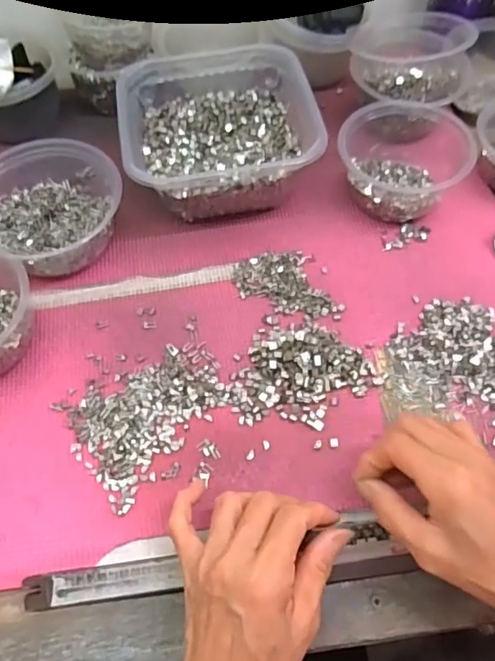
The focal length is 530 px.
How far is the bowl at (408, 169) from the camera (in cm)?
49.0
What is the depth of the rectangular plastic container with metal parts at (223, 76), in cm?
50.7
